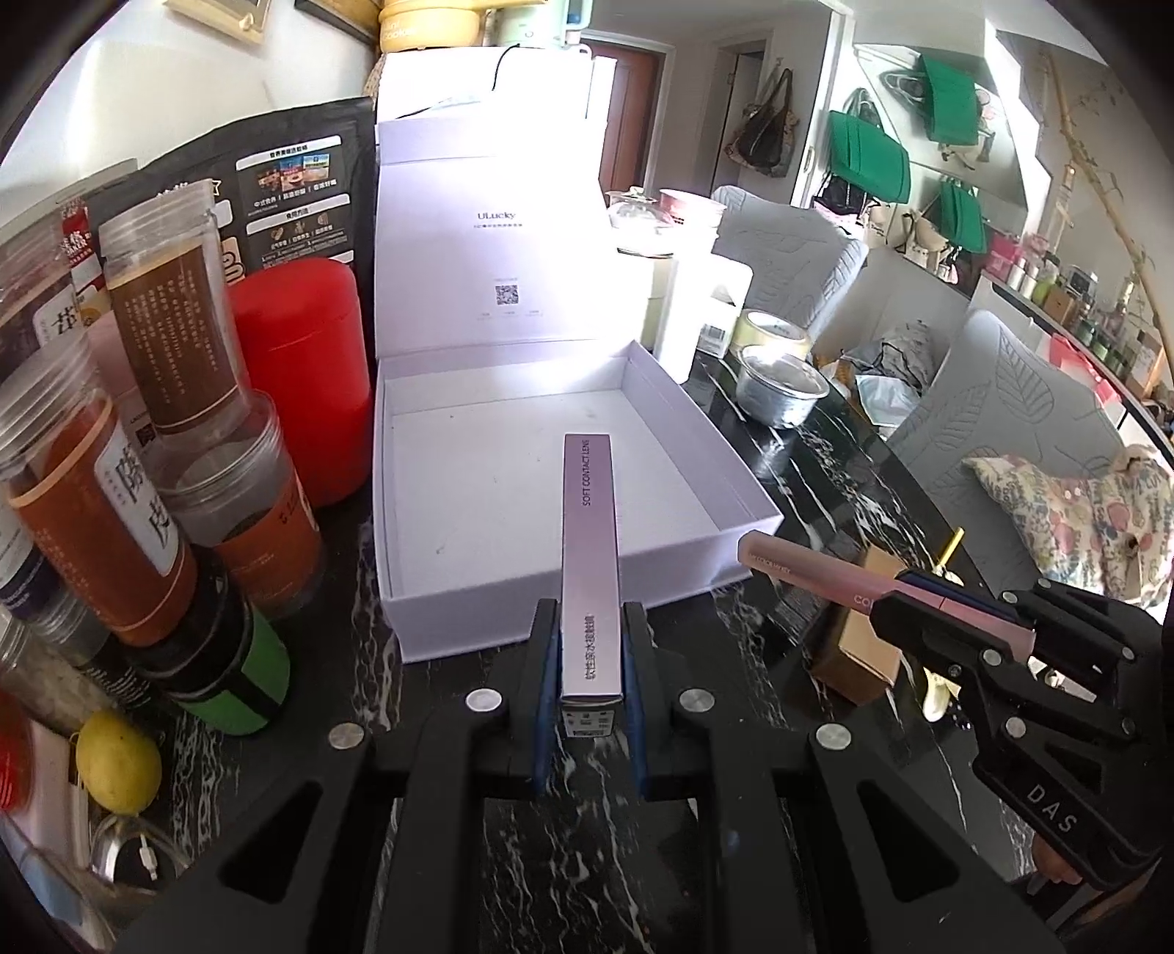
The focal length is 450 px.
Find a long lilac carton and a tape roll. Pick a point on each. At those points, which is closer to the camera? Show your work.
Long lilac carton: pixel (591, 558), depth ≈ 12.0 cm
Tape roll: pixel (775, 331), depth ≈ 52.1 cm
Compare the depths: 12.0 < 52.1
Answer: long lilac carton
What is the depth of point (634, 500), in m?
0.319
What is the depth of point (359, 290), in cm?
31.5
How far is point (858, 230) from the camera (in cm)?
145.5
